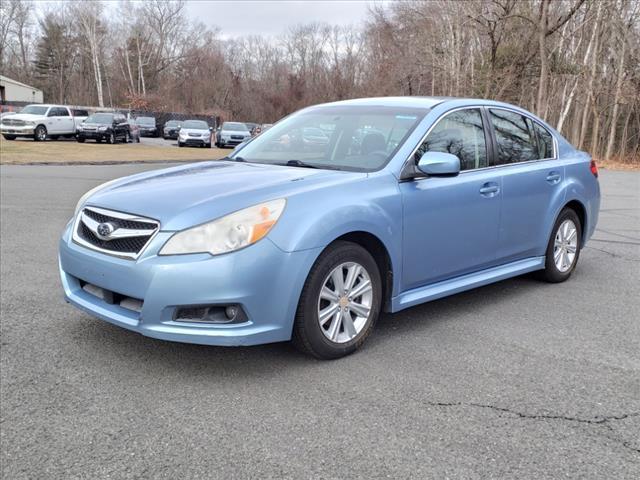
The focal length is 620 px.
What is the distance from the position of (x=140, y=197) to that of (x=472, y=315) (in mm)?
2712

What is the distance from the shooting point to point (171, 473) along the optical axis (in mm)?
2650

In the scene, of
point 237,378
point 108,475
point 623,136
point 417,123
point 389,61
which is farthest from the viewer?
point 389,61

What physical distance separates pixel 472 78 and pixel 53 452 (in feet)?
112

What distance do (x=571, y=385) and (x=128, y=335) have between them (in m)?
2.88

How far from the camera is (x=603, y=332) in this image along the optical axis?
15.1 ft

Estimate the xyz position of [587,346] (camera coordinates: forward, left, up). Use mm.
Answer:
(4312, -1864, -742)

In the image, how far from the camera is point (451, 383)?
362cm

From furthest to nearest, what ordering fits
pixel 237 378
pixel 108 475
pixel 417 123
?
1. pixel 417 123
2. pixel 237 378
3. pixel 108 475

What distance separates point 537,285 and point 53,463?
459 centimetres

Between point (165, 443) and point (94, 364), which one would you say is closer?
point (165, 443)

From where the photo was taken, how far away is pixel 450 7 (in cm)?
3484

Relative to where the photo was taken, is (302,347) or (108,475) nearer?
(108,475)

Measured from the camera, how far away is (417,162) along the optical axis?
4.45m

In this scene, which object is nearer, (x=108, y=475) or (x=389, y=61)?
(x=108, y=475)

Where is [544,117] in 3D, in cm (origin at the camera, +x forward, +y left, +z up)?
(3075, -1115, 609)

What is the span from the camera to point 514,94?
34438mm

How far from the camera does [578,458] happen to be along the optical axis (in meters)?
2.84

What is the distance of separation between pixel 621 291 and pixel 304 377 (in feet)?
11.9

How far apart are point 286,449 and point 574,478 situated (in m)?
1.27

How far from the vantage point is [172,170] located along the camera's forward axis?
191 inches

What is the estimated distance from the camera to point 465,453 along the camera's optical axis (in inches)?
112

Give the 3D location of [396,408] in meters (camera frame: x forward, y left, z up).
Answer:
(3.29, -0.41, -0.89)
